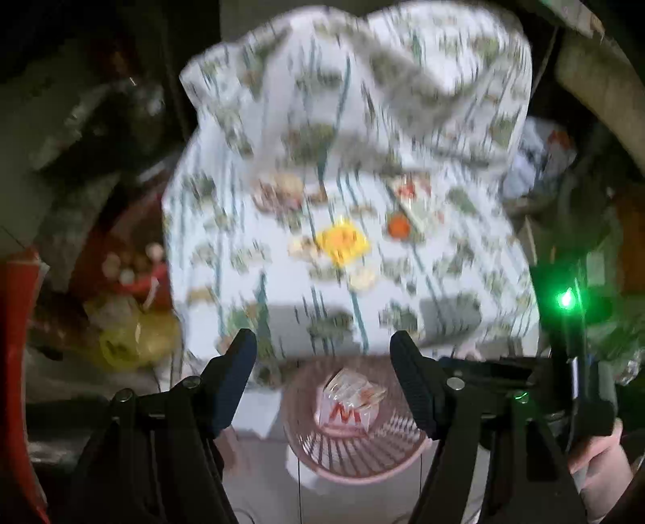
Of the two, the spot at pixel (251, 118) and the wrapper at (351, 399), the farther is the wrapper at (351, 399).
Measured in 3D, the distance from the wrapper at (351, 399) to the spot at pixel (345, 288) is 0.357 m.
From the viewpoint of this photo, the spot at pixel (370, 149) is 0.317 m away.
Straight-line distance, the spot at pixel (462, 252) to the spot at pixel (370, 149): 0.206 m.
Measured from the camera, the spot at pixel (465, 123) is 0.355 m away.
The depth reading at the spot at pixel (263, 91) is 0.222 m.
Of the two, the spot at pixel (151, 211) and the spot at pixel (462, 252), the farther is the spot at pixel (151, 211).
